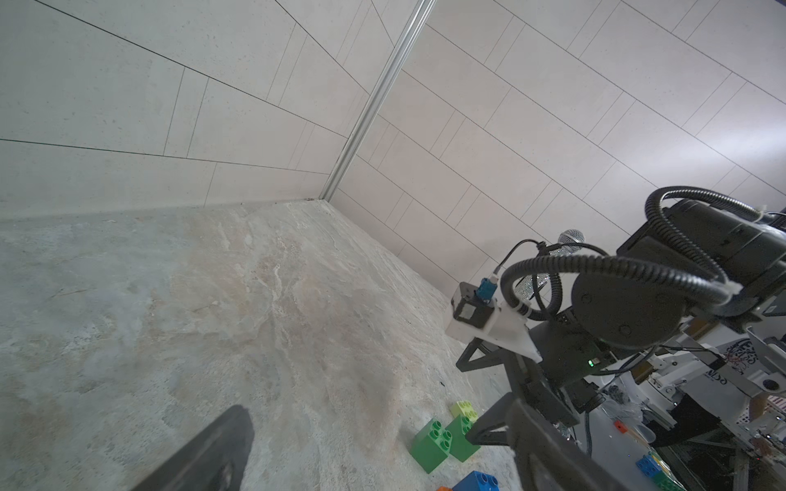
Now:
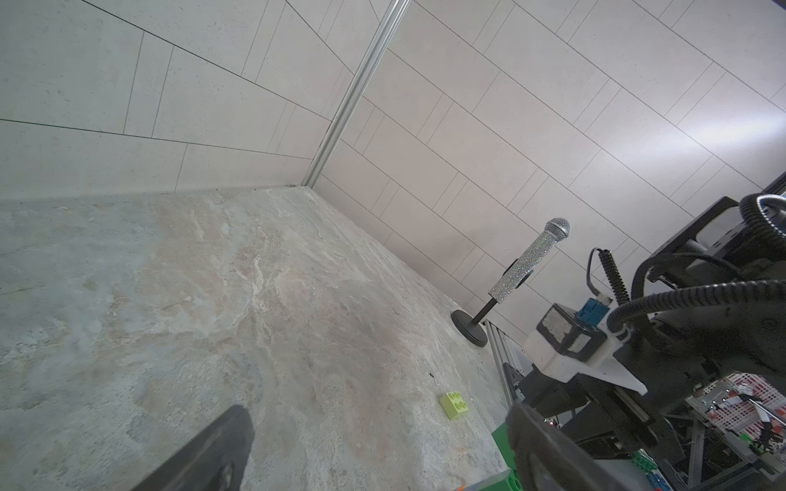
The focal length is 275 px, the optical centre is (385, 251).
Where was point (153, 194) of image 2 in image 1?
[186, 208]
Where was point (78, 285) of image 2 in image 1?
[123, 288]
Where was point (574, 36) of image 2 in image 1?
[584, 51]
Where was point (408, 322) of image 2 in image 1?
[420, 331]
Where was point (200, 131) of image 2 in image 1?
[229, 151]
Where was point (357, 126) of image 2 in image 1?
[372, 142]
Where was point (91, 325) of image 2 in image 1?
[134, 323]
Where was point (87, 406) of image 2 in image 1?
[129, 394]
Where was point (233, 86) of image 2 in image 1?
[259, 109]
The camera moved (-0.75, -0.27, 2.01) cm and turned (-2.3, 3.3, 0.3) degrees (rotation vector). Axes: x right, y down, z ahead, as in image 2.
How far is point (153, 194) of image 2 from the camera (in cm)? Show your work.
In image 1: (186, 208)
Lens distortion: small
Corrected for the turn = (186, 208) rotated by (2.3, -3.3, -0.3) degrees = (159, 196)
Disparity in x = 159 - 153 = 6 px, too small to triangulate
Estimated depth ≈ 41.2 cm
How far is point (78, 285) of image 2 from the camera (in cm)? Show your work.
In image 1: (123, 288)
Lens distortion: small
Corrected for the turn = (123, 288) rotated by (2.3, -3.3, -0.3) degrees = (93, 280)
Disparity in x = 93 - 78 = 15 px
Pixels from centre = 93 - 385 = -292 px
Depth = (focal length × move right - pixels from centre × move ahead) / disparity = (275 × (-0.75) - (-292) × 2.01) / 15 = (-206.25 - (-586.92)) / 15 = 380.67 / 15 = 25.4 cm
